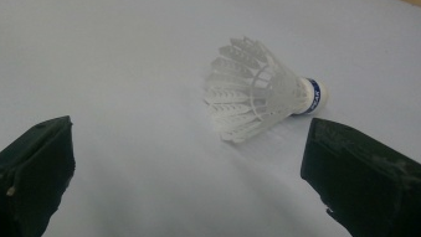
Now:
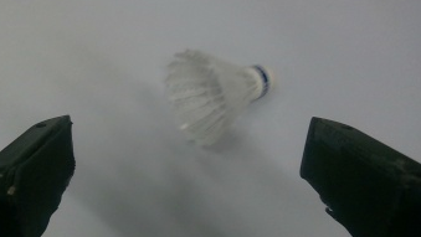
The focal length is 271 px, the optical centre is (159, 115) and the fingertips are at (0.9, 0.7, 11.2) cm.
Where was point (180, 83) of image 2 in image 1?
[223, 84]
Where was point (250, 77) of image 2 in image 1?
[302, 88]
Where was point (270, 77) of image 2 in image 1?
[321, 92]
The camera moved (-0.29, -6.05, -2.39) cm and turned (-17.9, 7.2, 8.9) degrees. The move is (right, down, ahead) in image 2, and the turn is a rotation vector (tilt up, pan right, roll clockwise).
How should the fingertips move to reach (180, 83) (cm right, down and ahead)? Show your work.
Same point in image 1: (223, 84)
Lens distortion: small
With the camera's turn undone = (223, 84) rotated by (17.9, -7.2, -8.9) degrees = (179, -14)
Parallax in y = -14 - 83 = -97 px
Pixels from centre = -14 - 115 = -129 px
Depth = (focal length * move down - pixels from centre * move ahead) / parallax = (271 * (-6.05) - (-129) * (-2.39)) / (-97) = (-1639.55 - 308.31) / (-97) = -1947.86 / (-97) = 20.1 cm
Right of the camera = (x - centre x) * depth / focal length = (180 - 159) * 20.1 / 271 = 1.6 cm
Down from the camera = (y - centre y) * depth / focal length = (83 - 115) * 20.1 / 271 = -2.4 cm
Offset = (right, down, depth) - fingertips = (1.6, -2.4, 20.1) - (0.9, 0.7, 11.2) = (0.7, -3.1, 8.9) cm
Between the fingers? no
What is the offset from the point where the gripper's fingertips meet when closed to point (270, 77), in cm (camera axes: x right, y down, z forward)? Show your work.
Same point in image 1: (321, 92)
Lens distortion: small
With the camera's turn undone = (321, 92) rotated by (17.9, -7.2, -8.9) degrees = (278, -18)
Parallax in y = -18 - 77 = -95 px
Pixels from centre = -18 - 115 = -133 px
Depth = (focal length * move down - pixels from centre * move ahead) / parallax = (271 * (-6.05) - (-133) * (-2.39)) / (-95) = (-1639.55 - 317.87) / (-95) = -1957.42 / (-95) = 20.6 cm
Right of the camera = (x - centre x) * depth / focal length = (270 - 159) * 20.6 / 271 = 8.4 cm
Down from the camera = (y - centre y) * depth / focal length = (77 - 115) * 20.6 / 271 = -2.9 cm
Offset = (right, down, depth) - fingertips = (8.4, -2.9, 20.6) - (0.9, 0.7, 11.2) = (7.5, -3.6, 9.4) cm
Between the fingers? no
